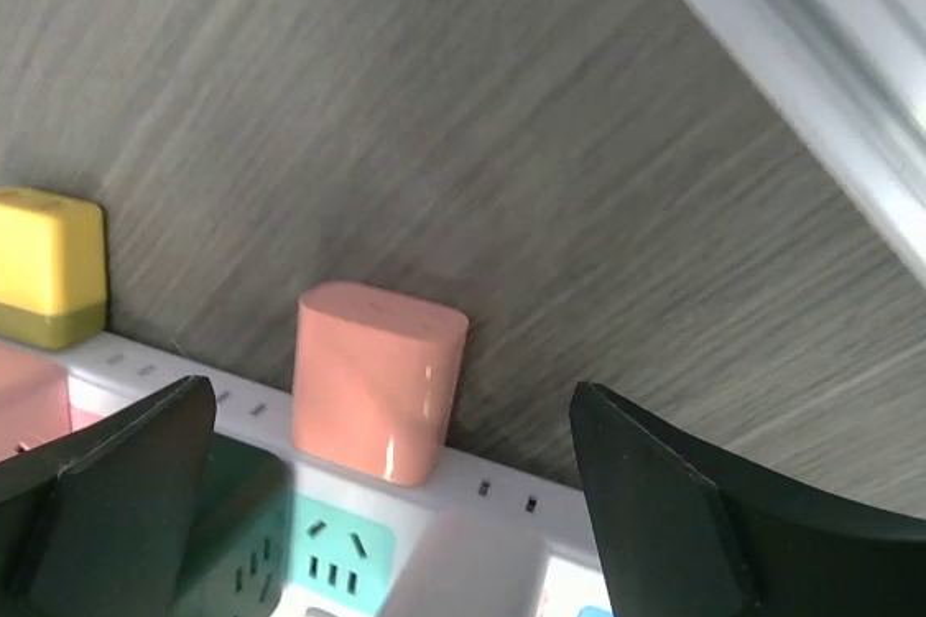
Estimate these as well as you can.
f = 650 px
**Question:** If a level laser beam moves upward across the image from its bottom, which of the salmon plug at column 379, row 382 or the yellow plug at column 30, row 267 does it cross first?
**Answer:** the salmon plug

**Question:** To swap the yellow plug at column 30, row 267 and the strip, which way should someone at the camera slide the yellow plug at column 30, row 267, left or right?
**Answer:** right

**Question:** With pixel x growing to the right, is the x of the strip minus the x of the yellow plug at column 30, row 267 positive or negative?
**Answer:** positive

